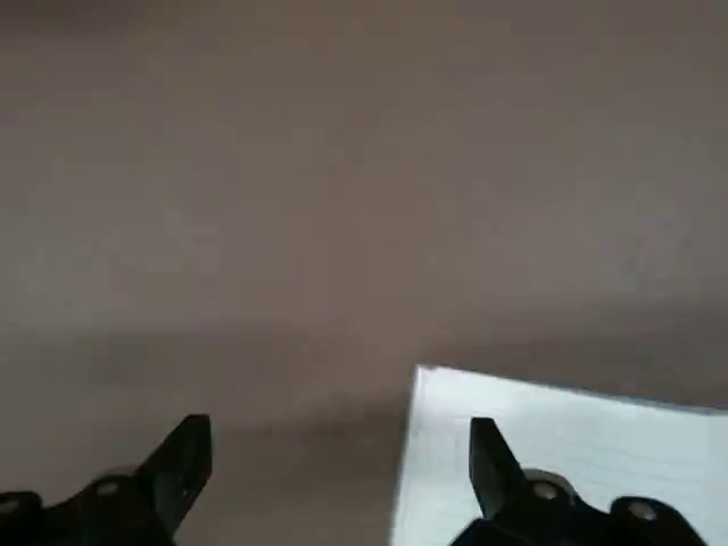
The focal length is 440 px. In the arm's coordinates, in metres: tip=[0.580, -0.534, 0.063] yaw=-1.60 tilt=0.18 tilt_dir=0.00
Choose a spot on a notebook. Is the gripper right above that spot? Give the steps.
Notebook: at (618, 448)
Where the gripper would land: (353, 385)
Error right in the picture: about 0.130 m
Error up in the picture: about -0.028 m
Picture right, in the arm's axes = (cos(yaw), sin(yaw)) = (cos(-1.60), sin(-1.60)) = (-0.029, -1.000)
Picture up, in the arm's axes = (-sin(yaw), cos(yaw)) = (1.000, -0.029)
Move = error right * picture right + error up * picture up = 0.130 * (-0.029, -1.000) + (-0.028) * (1.000, -0.029) = (-0.032, -0.129) m
Goal = tip + move = (0.580, -0.534) + (-0.032, -0.129) = (0.548, -0.663) m
Distance to move = sqrt((-0.032)^2 + (-0.129)^2) = 0.133 m
Lined up (within 0.02 m)? 0.133 >= 0.02, so no
